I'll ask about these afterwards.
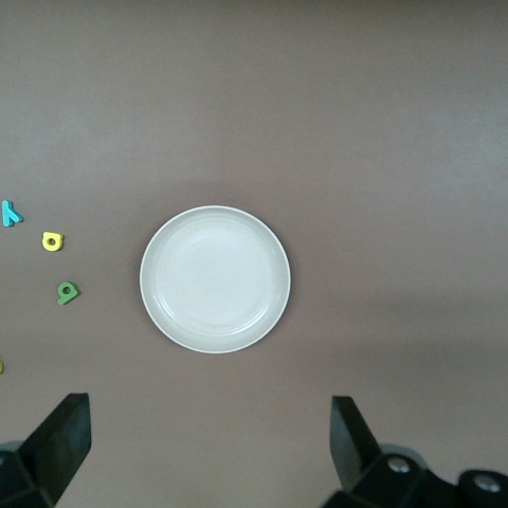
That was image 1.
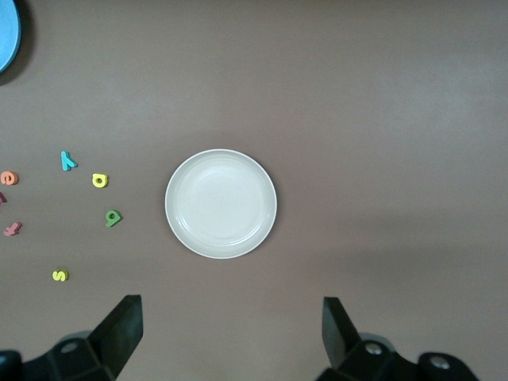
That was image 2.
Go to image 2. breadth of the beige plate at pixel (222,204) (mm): 201
